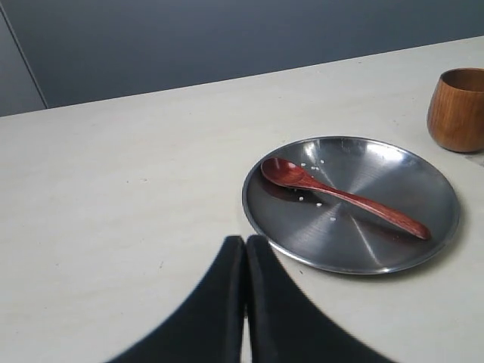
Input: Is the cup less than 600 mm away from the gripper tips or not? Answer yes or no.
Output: Yes.
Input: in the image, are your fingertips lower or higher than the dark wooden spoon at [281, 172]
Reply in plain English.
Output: In the image, the fingertips appear lower than the dark wooden spoon at [281, 172].
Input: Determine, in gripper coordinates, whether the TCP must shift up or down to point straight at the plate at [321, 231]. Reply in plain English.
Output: You'd move down.
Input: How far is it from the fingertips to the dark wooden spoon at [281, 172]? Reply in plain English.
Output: About 292 mm straight-line.
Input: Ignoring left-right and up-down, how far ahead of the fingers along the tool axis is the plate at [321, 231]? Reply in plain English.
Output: Something like 200 mm.
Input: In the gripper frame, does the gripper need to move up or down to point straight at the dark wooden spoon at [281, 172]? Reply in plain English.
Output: Go down.
